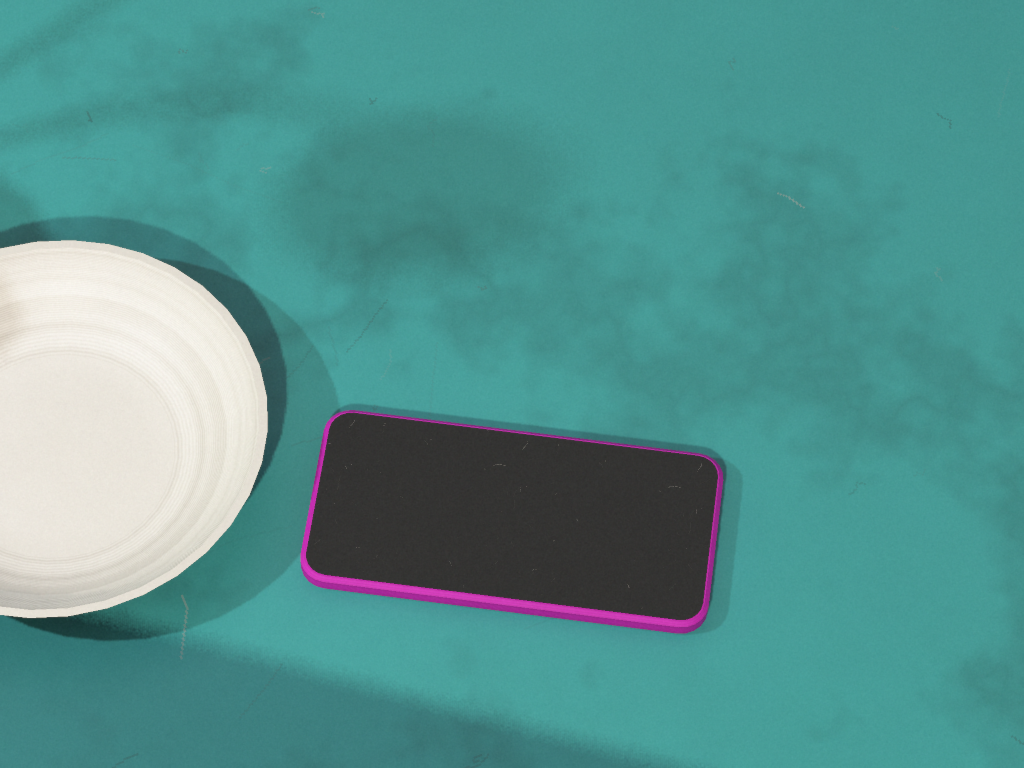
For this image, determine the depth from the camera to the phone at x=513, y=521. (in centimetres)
approx. 113.7 cm

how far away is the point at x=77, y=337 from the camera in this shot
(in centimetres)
approx. 117.3 cm

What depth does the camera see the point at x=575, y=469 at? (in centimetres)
approx. 114.7 cm

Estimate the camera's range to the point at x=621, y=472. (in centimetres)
approx. 114.7 cm

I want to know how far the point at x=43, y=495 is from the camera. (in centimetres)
approx. 114.4 cm

